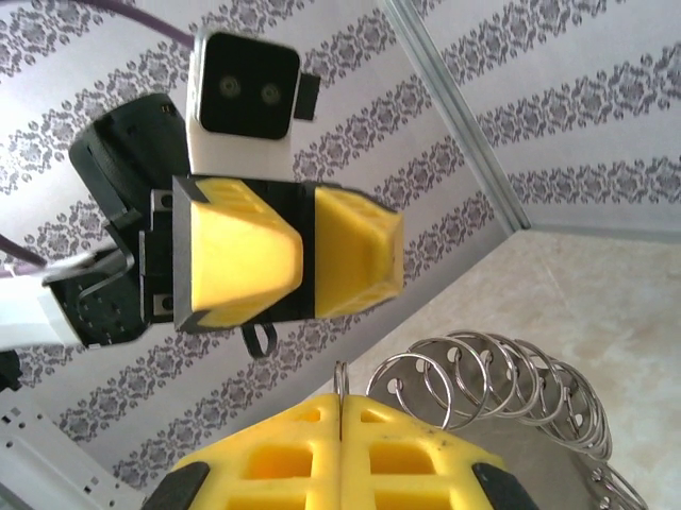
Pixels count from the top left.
Query: Does point (519, 107) appear deeper in the image than point (673, 295)? Return a boolean.
Result: true
Query: How far is point (144, 254) from me, looking through this camera, in centimeters?
Result: roughly 17 centimetres
Query: How much distance lies between point (15, 327) and point (673, 295), point to point, in centimeters?
Result: roughly 64 centimetres
Query: Let me know the depth of point (15, 327). Measure in centimeters.
Result: roughly 30 centimetres
